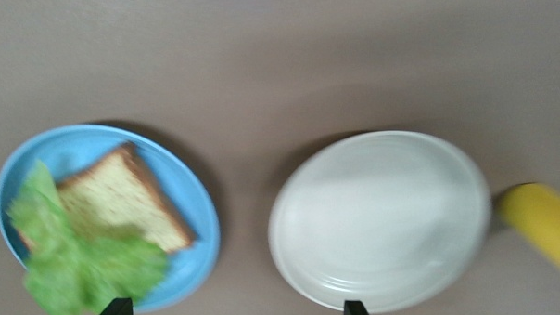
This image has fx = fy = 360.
If you slide a sheet of paper down over the printed photo from its top edge, which of the lettuce leaf near x=76, y=274 or the yellow squeeze bottle near x=528, y=206 gets hidden first?
A: the lettuce leaf
B: the yellow squeeze bottle
Answer: B
Which side of the frame, right or left, would you cut away to lose the yellow squeeze bottle near x=528, y=206 while keeping the lettuce leaf near x=76, y=274?
A: left
B: right
Answer: B
To nest the lettuce leaf near x=76, y=274 onto the yellow squeeze bottle near x=528, y=206, which horizontal direction must the lettuce leaf near x=76, y=274 move as the camera sees it: right or left?
A: left
B: right
Answer: B
